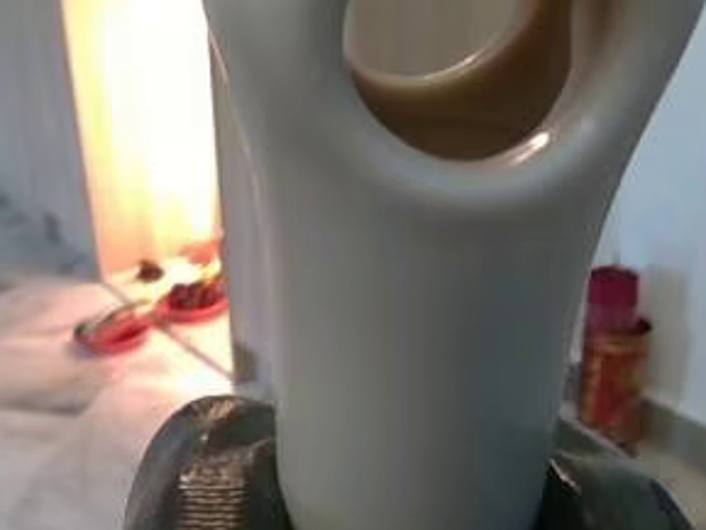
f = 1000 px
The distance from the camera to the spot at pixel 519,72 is 72 mm.
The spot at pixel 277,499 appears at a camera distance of 72 mm.
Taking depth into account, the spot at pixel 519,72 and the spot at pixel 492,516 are 31 mm apart.
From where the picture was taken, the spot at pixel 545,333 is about 65 mm away.
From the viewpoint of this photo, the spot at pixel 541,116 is 70 mm away.
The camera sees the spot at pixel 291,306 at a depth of 65 mm.
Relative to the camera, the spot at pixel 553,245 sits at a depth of 62 mm.
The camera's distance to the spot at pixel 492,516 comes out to 69 mm.
